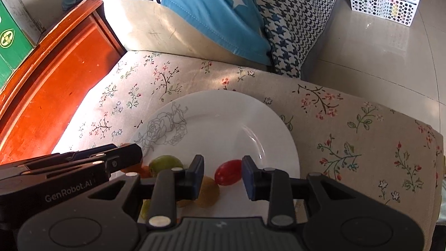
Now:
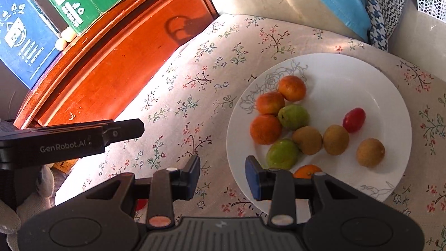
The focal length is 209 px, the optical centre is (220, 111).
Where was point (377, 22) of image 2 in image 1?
[281, 39]
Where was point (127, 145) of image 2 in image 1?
hidden
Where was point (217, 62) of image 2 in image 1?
[115, 107]
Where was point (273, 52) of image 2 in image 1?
[161, 93]
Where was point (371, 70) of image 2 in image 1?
[254, 105]
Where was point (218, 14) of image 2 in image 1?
[125, 51]
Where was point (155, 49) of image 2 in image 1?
[66, 96]
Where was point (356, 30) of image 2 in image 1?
[248, 55]
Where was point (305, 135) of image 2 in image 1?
hidden
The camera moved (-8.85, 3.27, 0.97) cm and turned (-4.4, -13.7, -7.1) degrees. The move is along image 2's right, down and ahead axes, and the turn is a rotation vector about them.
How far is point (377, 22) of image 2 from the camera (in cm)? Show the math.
In image 1: (281, 39)
Lens distortion: too large to triangulate
Depth by eye: about 26.0 cm
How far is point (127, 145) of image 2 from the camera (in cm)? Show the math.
In image 1: hidden, so can't triangulate
Depth by eye: about 33.0 cm
